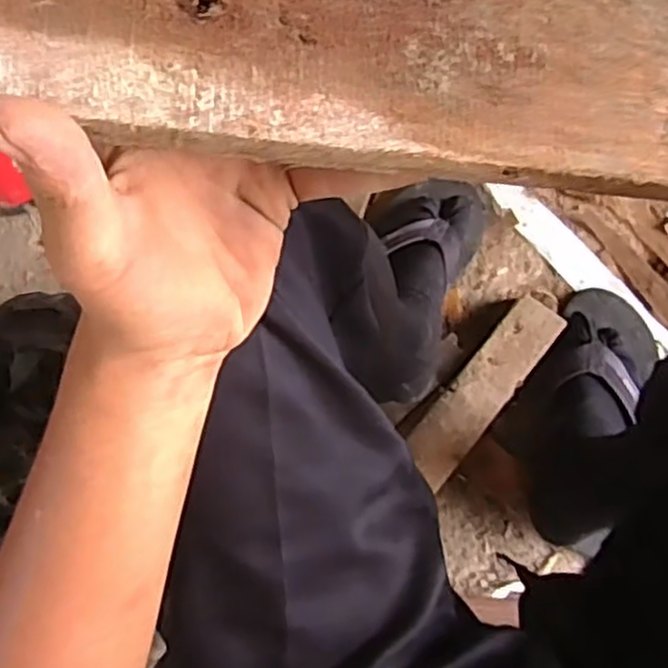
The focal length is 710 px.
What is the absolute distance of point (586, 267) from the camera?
0.826 metres

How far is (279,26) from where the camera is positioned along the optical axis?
7.03 inches

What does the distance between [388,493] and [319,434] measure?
8.4cm

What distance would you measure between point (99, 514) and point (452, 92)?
0.642 feet

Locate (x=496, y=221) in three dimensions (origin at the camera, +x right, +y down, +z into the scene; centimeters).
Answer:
(18.5, -13.7, 81.6)

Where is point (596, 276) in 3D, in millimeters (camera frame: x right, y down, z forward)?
(298, -74, 824)

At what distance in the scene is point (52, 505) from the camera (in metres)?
0.270

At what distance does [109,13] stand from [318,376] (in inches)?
8.58

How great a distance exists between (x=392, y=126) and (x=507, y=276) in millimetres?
651

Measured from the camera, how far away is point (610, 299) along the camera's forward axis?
810 mm

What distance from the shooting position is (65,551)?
0.899ft

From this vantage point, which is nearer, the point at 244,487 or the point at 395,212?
the point at 244,487

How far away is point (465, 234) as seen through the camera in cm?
78.1

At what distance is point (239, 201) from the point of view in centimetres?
25.2

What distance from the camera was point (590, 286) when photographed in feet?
2.701

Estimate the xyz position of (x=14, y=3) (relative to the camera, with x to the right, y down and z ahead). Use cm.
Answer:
(-7.8, -8.1, 15.8)

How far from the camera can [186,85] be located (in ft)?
0.573

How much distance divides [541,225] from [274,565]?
589 mm

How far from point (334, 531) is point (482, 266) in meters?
0.504
